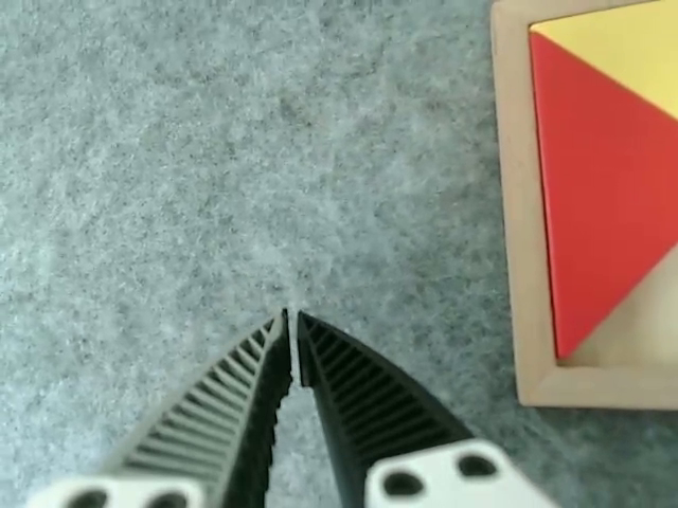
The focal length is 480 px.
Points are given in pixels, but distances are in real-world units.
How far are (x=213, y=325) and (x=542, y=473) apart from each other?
0.115 metres

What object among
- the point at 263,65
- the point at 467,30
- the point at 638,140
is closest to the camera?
the point at 638,140

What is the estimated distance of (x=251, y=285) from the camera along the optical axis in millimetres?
170

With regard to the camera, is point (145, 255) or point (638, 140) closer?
point (638, 140)

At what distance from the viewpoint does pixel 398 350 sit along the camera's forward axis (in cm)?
15.2

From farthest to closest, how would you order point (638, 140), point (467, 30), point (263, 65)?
1. point (263, 65)
2. point (467, 30)
3. point (638, 140)

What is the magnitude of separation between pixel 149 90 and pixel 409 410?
0.559 feet

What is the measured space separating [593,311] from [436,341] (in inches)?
1.75

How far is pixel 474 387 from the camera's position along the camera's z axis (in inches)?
5.68

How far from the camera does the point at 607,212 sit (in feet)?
0.430

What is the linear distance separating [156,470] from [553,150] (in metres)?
0.127

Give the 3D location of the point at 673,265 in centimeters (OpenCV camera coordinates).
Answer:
(9.1, 0.2, 12.9)

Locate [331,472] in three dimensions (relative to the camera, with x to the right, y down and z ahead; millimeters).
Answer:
(-2, 69, 153)

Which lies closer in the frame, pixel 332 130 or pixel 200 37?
pixel 332 130

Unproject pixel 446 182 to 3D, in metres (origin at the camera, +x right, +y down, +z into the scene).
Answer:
(0.036, -0.024, 0.155)

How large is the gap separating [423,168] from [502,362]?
6.6 cm

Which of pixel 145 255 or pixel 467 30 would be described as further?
pixel 145 255

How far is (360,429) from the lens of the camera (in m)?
0.087

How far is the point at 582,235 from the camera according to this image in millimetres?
132

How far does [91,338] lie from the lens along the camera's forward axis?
0.188 metres

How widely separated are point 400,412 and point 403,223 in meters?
0.080

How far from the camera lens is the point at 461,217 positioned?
15.2 centimetres

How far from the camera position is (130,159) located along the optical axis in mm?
195
